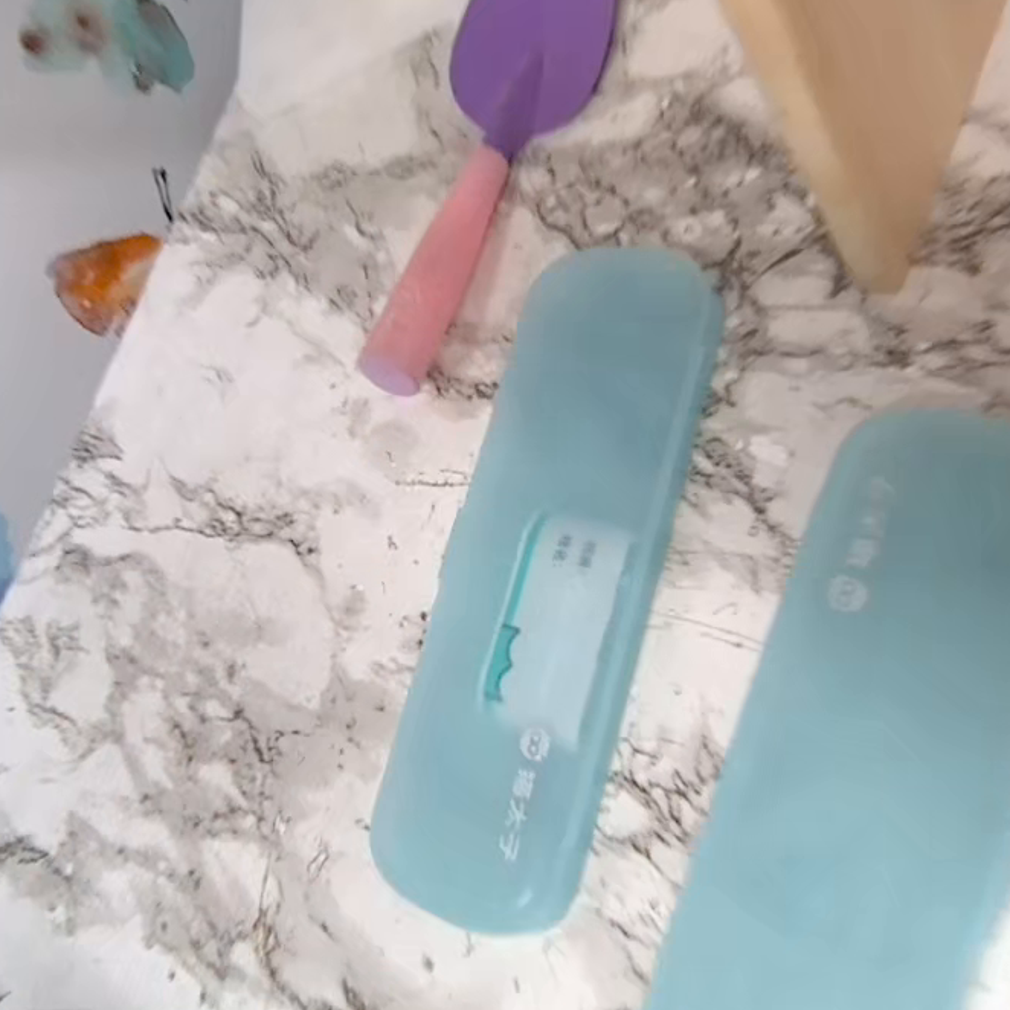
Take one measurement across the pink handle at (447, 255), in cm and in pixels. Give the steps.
Real size: about 10.6 cm
Endpoints: (381, 388), (499, 152)
Size in pixels = sqrt((499 - 381)^2 + (388 - 152)^2) = 264 px
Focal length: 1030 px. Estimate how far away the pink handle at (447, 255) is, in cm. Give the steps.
Distance from the camera = focal length * real size / size in pixels = 1030 * 10.6 / 264 = 41.4 cm
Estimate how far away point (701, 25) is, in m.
0.395
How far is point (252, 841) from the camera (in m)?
0.386
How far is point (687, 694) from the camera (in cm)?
32.2
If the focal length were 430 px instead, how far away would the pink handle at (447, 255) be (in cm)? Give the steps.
Distance from the camera = focal length * real size / size in pixels = 430 * 10.6 / 264 = 17.3 cm
